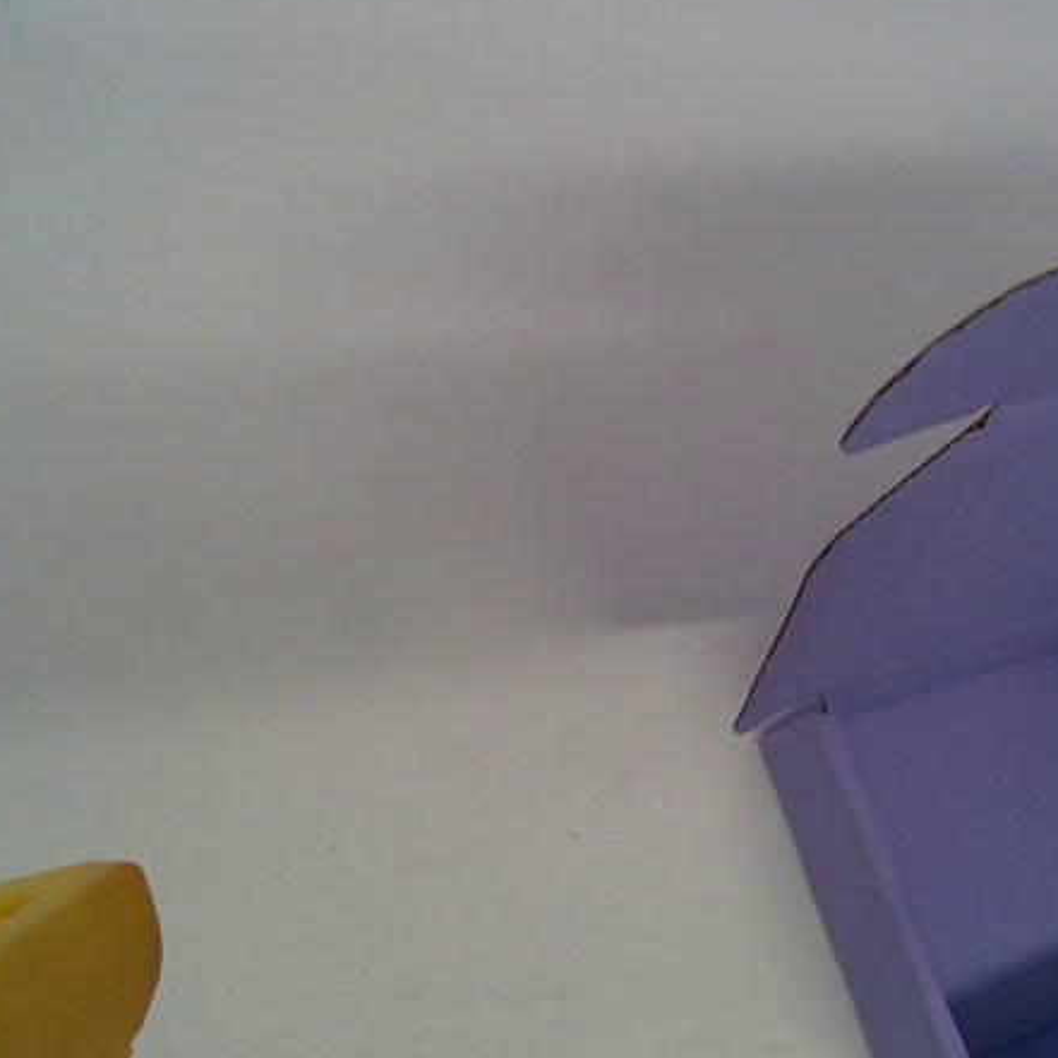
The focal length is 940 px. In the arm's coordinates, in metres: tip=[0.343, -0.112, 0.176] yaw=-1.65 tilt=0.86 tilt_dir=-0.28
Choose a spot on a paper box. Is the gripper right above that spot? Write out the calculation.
Paper box: at (1020, 689)
Where the gripper would land: (490, 920)
Gap right in the picture ~ 0.161 m
Gap up in the picture ~ 0.069 m
Picture right, in the arm's axes = (cos(yaw), sin(yaw)) = (cos(-1.65), sin(-1.65)) = (-0.079, -0.997)
Picture up, in the arm's axes = (-sin(yaw), cos(yaw)) = (0.997, -0.079)
Move = gap right * picture right + gap up * picture up = 0.161 * (-0.079, -0.997) + 0.069 * (0.997, -0.079) = (0.056, -0.166) m
New position = tip + move = (0.343, -0.112) + (0.056, -0.166) = (0.399, -0.278) m
Distance to move = sqrt(0.056**2 + (-0.166)**2) = 0.175 m
Lined up (within 0.02 m)? 0.175 >= 0.02, so no
